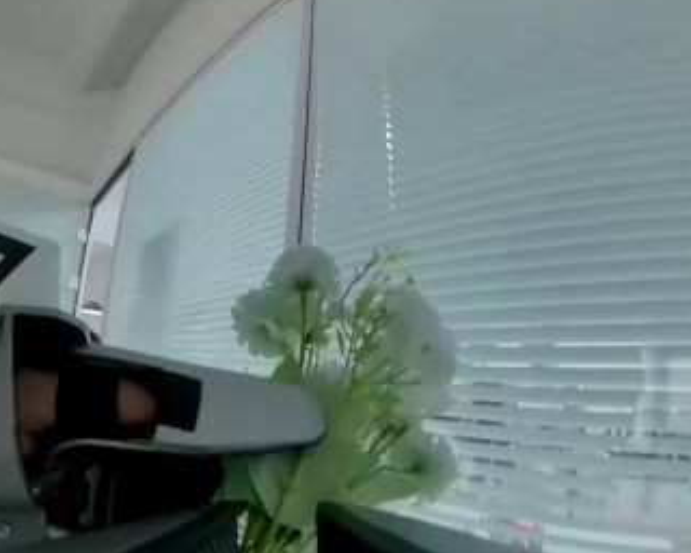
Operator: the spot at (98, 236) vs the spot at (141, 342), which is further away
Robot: That's the spot at (98, 236).
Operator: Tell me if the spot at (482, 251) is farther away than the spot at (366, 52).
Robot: no
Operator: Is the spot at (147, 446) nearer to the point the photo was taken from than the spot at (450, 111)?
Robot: yes
